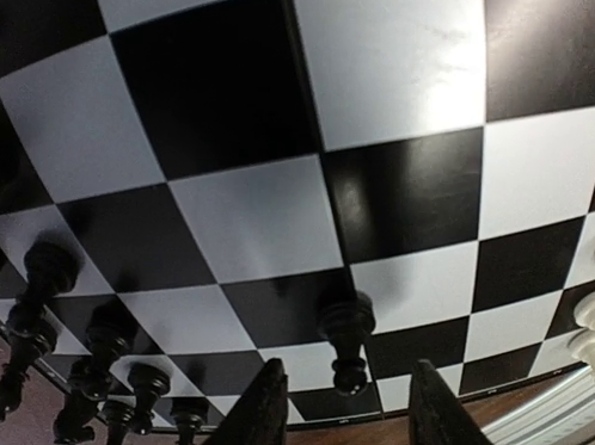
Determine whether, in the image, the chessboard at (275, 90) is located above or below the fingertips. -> above
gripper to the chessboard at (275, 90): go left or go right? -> left
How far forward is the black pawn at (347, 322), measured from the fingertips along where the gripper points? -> ~1.0 centimeters
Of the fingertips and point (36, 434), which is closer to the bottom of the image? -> point (36, 434)
